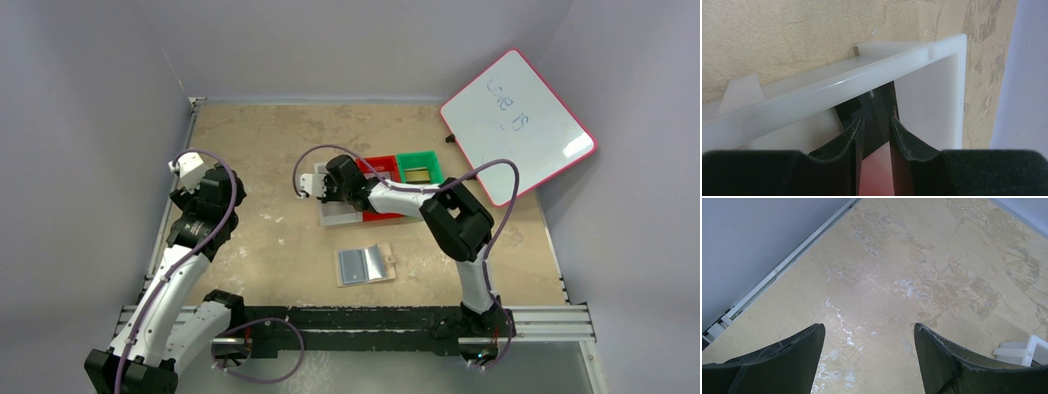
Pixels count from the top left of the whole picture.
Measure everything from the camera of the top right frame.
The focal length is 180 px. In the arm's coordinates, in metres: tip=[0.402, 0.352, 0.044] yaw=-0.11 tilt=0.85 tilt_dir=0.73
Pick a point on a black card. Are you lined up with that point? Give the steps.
Black card: pixel (877, 102)
Where the gripper would land if lowered straight down: (862, 111)
Error right in the picture ≈ 0.016 m
Error up in the picture ≈ 0.006 m
Picture right, in the arm's axes = (cos(yaw), sin(yaw)) = (cos(-0.11), sin(-0.11)) = (0.994, -0.110)
Picture up, in the arm's axes = (-sin(yaw), cos(yaw)) = (0.110, 0.994)
Move = error right · picture right + error up · picture up = 0.016 · (0.994, -0.110) + 0.006 · (0.110, 0.994) = (0.017, 0.004) m
Goal = tip + move = (0.402, 0.352) + (0.017, 0.004) = (0.419, 0.356) m
Length of the move = √(0.017² + 0.004²) = 0.017 m
Lined up (within 0.02 m)? 0.017 < 0.02, so yes
